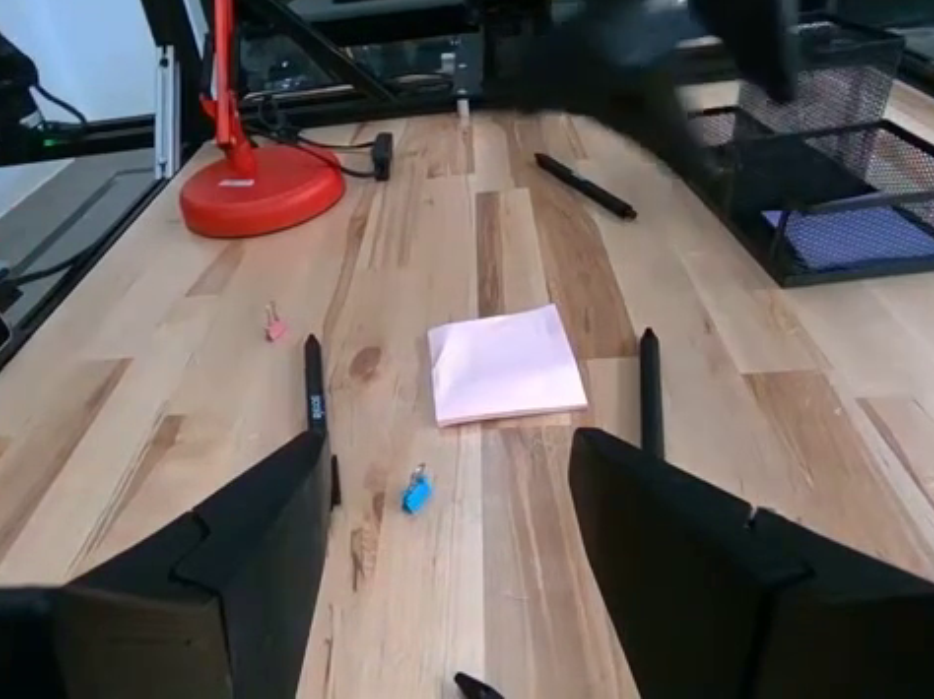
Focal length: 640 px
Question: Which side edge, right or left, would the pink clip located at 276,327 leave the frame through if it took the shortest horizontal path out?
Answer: left

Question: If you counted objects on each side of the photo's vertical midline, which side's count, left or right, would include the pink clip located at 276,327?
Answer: left

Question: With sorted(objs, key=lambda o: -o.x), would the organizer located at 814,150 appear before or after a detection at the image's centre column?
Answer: before

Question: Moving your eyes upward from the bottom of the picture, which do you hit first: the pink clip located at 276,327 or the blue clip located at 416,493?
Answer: the blue clip

